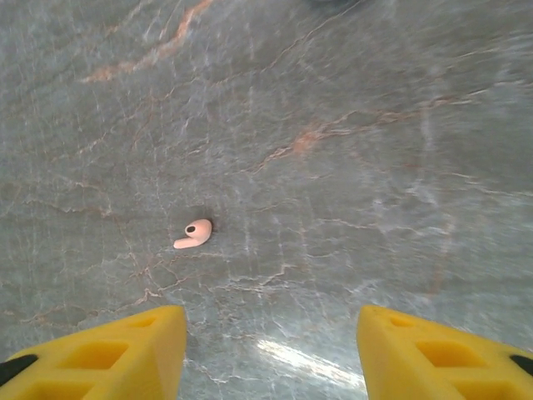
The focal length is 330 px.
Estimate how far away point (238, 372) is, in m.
0.20
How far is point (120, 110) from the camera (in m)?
0.23
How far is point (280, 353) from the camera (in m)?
0.19
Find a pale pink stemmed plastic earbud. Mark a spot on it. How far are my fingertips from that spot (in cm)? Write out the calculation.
Where the fingertips would meet: pixel (271, 319), depth ~ 9.3 cm
Pale pink stemmed plastic earbud: pixel (198, 229), depth ~ 19.5 cm
Forward = object depth - fingertip depth = 19.5 - 9.3 = 10.2 cm
Right of the fingertips ~ -4.3 cm
Down from the fingertips ~ -1.6 cm
Total distance = sqrt(forward**2 + right**2 + down**2) = sqrt(10.2**2 + (-4.3)**2 + (-1.6)**2) = 11.2 cm
